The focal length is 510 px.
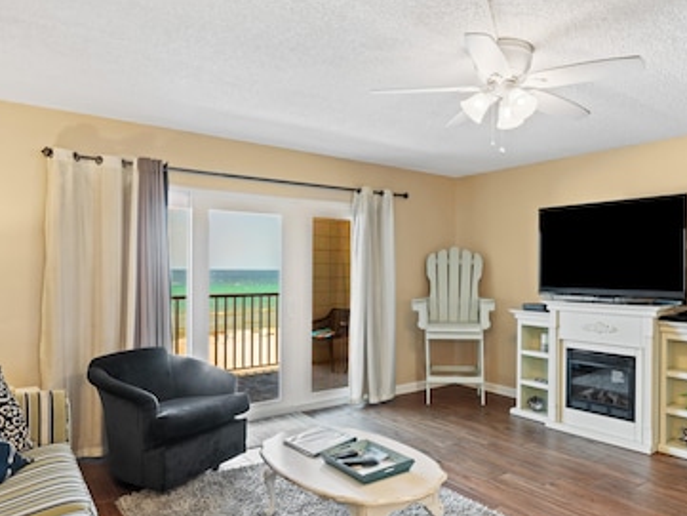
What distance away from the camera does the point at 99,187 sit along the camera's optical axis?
404 cm

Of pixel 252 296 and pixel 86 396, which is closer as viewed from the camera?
pixel 86 396

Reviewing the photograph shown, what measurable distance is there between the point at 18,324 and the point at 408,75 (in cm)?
306

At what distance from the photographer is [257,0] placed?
2230 millimetres

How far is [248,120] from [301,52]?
1378 millimetres

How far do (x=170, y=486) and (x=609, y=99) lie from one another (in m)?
3.59

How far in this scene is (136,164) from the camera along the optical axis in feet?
13.5

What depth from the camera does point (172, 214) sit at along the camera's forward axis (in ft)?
14.6

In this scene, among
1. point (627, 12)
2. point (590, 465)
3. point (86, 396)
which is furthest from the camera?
point (86, 396)

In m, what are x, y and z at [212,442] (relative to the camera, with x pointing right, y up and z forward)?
(-0.80, -1.18, 3.42)

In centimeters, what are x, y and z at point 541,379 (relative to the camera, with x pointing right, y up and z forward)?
(185, -113, 450)

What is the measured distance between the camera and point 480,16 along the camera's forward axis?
2138 mm

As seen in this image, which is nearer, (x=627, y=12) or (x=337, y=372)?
(x=627, y=12)

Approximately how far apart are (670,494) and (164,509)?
2.94m

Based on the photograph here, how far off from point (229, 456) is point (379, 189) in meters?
2.95

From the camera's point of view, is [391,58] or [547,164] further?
[547,164]

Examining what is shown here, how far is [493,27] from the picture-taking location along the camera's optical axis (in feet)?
7.30

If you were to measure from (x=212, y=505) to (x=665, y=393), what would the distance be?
319 centimetres

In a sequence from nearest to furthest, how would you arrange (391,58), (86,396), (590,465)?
(391,58) < (590,465) < (86,396)

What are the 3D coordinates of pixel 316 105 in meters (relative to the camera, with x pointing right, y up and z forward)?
(-0.14, 1.00, 3.52)

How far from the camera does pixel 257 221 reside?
189 inches

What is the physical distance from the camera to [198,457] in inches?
132

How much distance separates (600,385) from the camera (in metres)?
3.90
